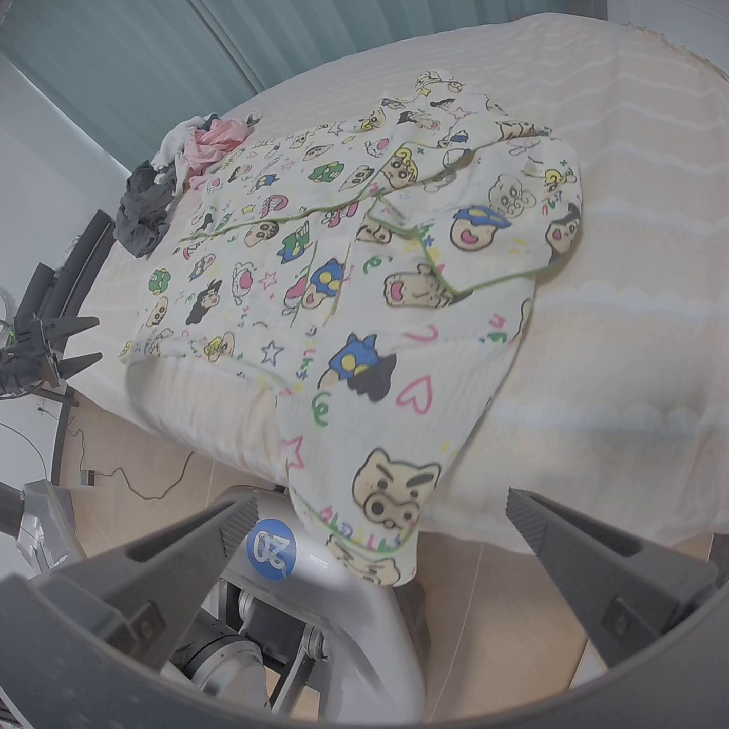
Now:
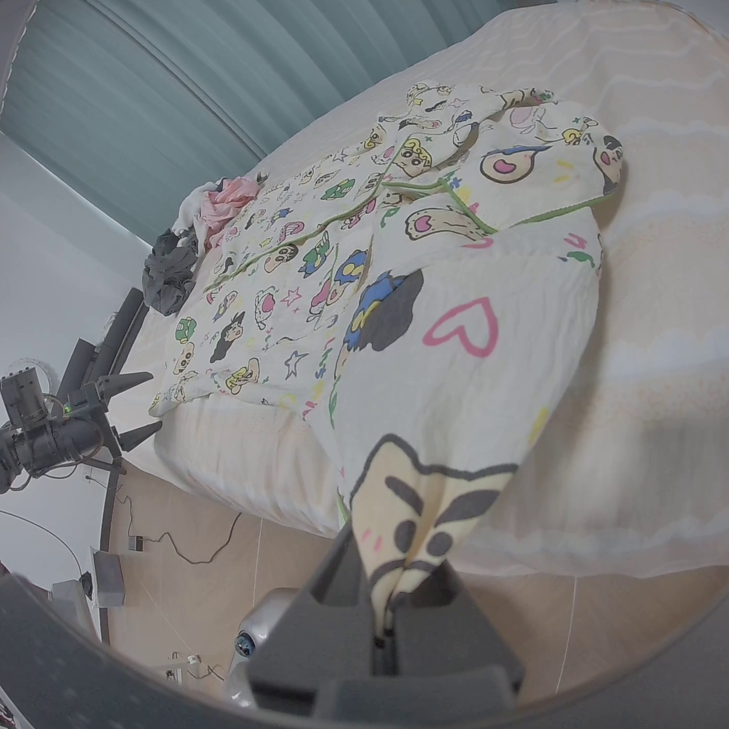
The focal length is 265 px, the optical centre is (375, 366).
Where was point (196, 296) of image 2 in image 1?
[171, 243]
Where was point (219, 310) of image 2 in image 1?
[195, 270]
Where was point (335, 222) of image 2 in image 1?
[317, 212]
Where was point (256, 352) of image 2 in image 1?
[232, 327]
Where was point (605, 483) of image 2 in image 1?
[472, 484]
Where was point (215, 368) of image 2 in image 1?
[191, 333]
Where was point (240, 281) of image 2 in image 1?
[219, 245]
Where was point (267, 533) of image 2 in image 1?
[219, 474]
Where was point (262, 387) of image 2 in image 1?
[238, 362]
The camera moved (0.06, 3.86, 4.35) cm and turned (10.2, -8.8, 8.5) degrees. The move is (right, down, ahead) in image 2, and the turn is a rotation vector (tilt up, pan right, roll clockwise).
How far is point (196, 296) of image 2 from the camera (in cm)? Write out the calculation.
Same point in image 1: (171, 243)
Lens distortion: too large to triangulate
Depth by eye ≈ 48.8 cm
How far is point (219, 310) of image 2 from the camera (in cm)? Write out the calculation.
Same point in image 1: (195, 270)
Lens distortion: too large to triangulate
Depth by eye ≈ 33.9 cm
